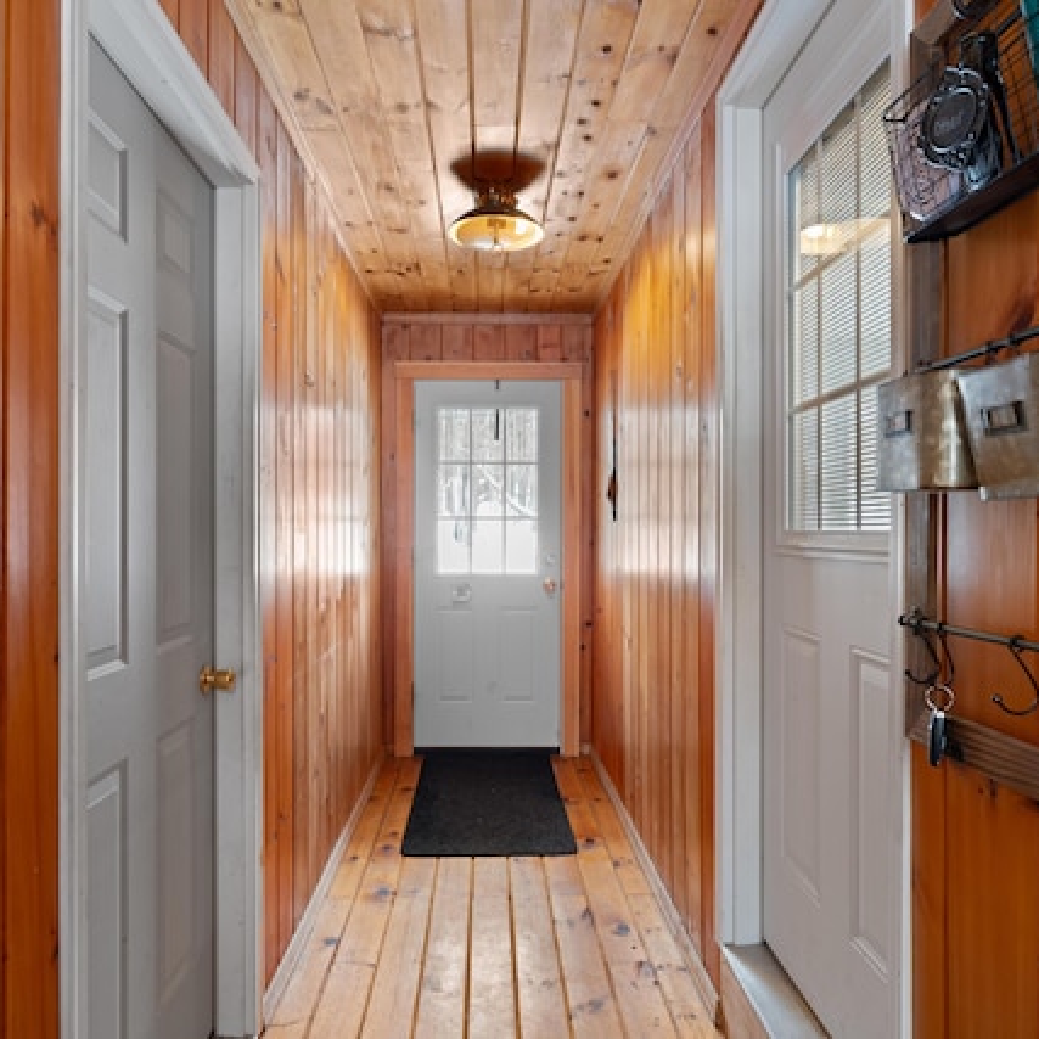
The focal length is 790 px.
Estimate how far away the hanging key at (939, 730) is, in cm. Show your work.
Edge pixels: (939, 683), (939, 765)
Actual size ≈ 10.3 cm
Size in the image = 765 − 683 = 82 px
Distance from the camera = focal length × actual size / size in the image = 790 × 10.3 / 82 = 99.2 cm
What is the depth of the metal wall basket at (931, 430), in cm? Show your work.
Edge pixels: (925, 370), (925, 491)
Actual size ≈ 14.5 cm
Size in the image = 491 − 370 = 121 px
Distance from the camera = focal length × actual size / size in the image = 790 × 14.5 / 121 = 94.7 cm
